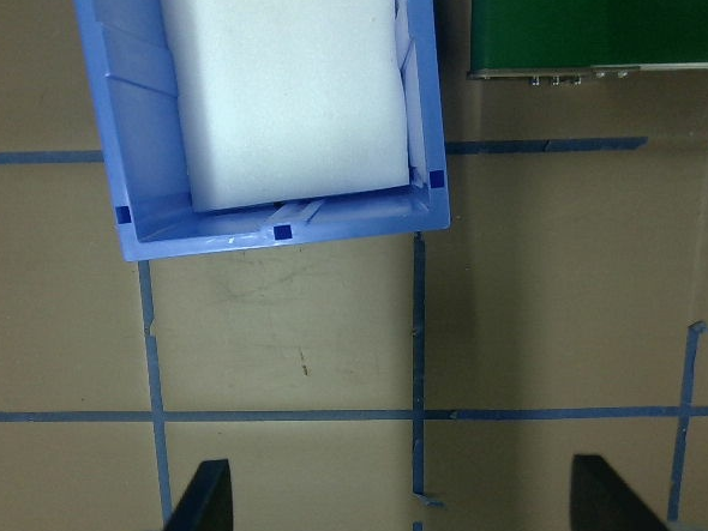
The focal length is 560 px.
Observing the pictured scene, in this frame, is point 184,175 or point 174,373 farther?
point 174,373

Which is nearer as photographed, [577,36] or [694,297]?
[577,36]

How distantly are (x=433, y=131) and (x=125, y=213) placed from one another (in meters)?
0.194

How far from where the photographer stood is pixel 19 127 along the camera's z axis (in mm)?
471

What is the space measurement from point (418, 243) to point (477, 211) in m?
0.056

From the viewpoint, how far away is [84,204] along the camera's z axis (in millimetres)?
482

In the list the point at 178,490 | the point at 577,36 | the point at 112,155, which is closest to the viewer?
the point at 112,155

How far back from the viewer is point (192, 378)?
51.4 cm

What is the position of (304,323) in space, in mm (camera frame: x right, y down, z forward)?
(-45, 52, 498)

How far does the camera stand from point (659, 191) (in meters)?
0.460

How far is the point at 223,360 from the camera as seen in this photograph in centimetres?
50.9

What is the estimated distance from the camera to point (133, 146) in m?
0.352

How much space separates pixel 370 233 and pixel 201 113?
180mm

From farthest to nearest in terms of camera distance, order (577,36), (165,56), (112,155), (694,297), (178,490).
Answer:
(178,490), (694,297), (165,56), (577,36), (112,155)

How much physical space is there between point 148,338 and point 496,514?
14.54 inches

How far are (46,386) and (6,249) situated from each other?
133mm

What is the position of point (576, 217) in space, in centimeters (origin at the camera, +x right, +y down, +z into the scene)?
(18.7, -4.0, 46.7)

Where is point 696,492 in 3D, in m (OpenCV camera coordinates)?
(0.323, 0.214, 0.518)

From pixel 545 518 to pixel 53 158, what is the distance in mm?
556

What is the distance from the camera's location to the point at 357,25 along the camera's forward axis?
40.7 centimetres

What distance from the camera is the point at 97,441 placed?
0.533m

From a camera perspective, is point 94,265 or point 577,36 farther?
point 94,265

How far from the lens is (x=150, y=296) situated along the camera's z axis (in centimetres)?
49.9
